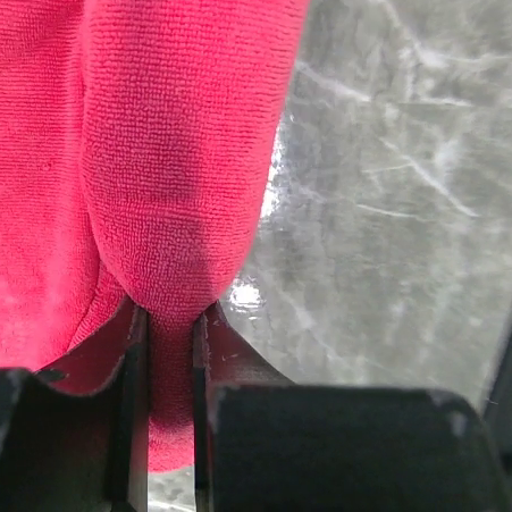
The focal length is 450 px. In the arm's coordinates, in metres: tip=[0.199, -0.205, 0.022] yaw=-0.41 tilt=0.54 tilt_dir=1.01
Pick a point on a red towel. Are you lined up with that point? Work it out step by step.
Red towel: pixel (56, 131)
Where the gripper would land: (177, 276)
Error right in the image ≈ -0.037 m
Error up in the image ≈ 0.054 m
Image right, in the arm's axes = (cos(yaw), sin(yaw)) = (cos(-0.41), sin(-0.41)) = (0.917, -0.399)
Image up, in the arm's axes = (-sin(yaw), cos(yaw)) = (0.399, 0.917)
Move = error right × image right + error up × image up = -0.037 × (0.917, -0.399) + 0.054 × (0.399, 0.917) = (-0.012, 0.064) m
Goal = tip + move = (0.199, -0.205) + (-0.012, 0.064) = (0.187, -0.141) m
Distance to move = √((-0.012)² + 0.064²) = 0.065 m
Lined up (within 0.02 m)? 0.065 ≥ 0.02, so no
